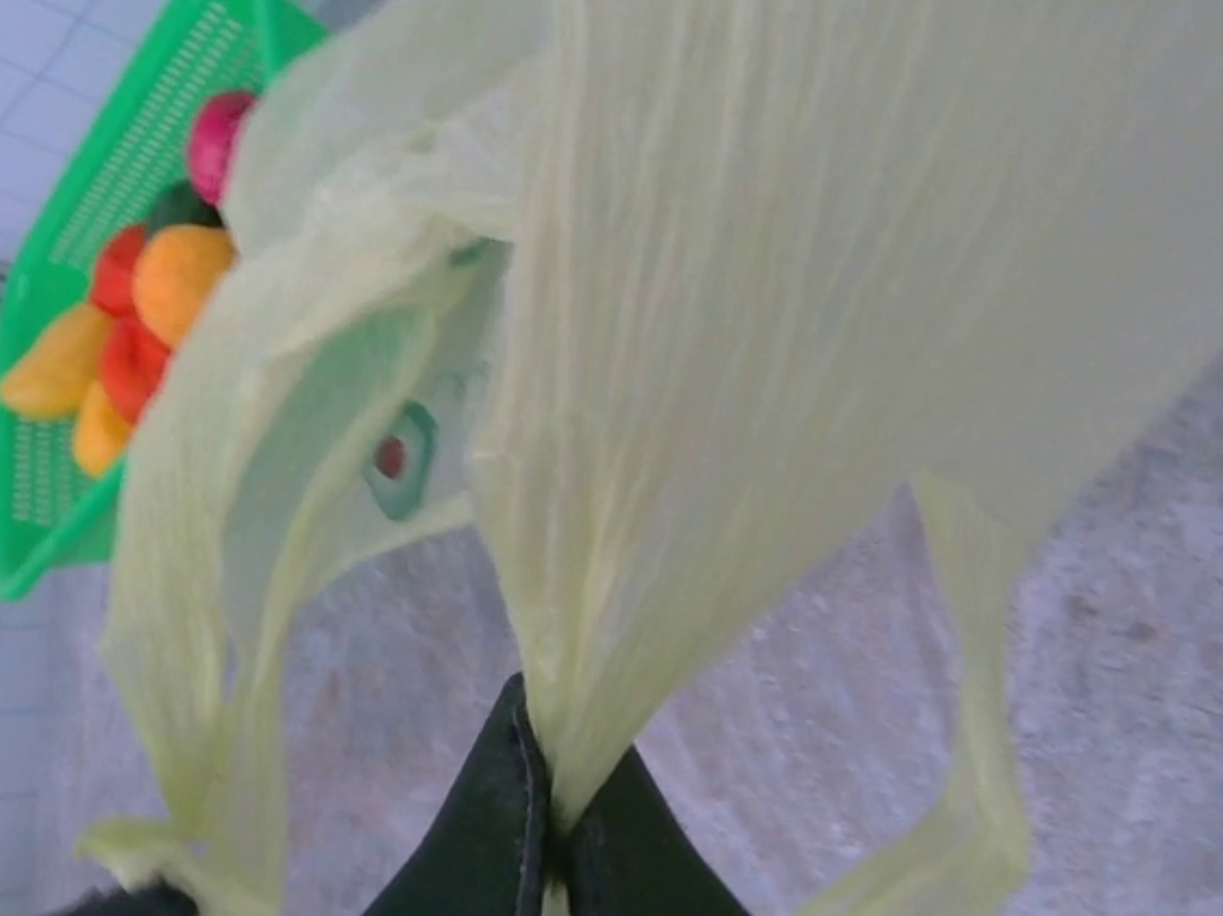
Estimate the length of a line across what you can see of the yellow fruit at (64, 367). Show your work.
True size ≈ 4.5 cm
Opposite edges: (36, 343), (86, 387)
Size in the image = √((86 - 36)² + (387 - 343)²) = 67 px
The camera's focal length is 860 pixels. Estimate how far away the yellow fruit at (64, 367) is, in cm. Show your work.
Distance = focal length × true size / size in the image = 860 × 4.5 / 67 = 57.8 cm
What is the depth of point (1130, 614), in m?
0.206
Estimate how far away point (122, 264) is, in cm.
54.3
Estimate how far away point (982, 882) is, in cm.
21.3
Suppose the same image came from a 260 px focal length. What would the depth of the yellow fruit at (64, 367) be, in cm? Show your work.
Distance = focal length × true size / size in the image = 260 × 4.5 / 67 = 17.5 cm
